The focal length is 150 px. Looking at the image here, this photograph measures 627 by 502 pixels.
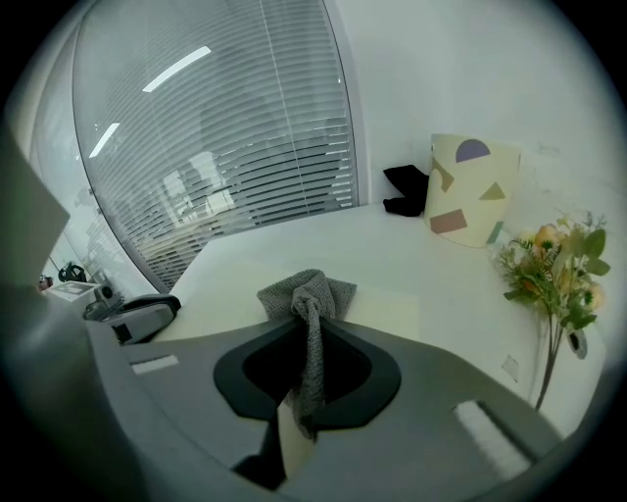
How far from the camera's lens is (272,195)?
41.7 centimetres

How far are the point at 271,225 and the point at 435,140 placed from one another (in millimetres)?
440

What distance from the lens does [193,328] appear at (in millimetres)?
178

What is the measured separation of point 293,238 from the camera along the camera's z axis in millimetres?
339

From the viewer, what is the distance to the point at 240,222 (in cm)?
45.5

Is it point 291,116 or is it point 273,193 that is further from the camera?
point 273,193

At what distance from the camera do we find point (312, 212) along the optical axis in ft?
1.50

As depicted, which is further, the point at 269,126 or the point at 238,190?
the point at 238,190

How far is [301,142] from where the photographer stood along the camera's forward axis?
339mm

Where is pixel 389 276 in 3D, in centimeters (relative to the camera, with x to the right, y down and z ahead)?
(10.9, 4.2, 20.0)

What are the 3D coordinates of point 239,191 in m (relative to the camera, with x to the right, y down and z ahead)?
(-0.224, -0.165, 0.399)

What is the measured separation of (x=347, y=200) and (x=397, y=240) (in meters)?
0.23

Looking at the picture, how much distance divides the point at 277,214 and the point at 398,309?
407 mm

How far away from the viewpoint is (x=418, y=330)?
12.9cm

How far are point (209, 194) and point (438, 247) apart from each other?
0.60 m

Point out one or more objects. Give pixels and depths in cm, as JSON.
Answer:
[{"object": "bunched grey cloth", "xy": [308, 289], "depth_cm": 11.4}]

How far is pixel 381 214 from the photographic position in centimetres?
34.9

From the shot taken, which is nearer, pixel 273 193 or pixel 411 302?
pixel 411 302
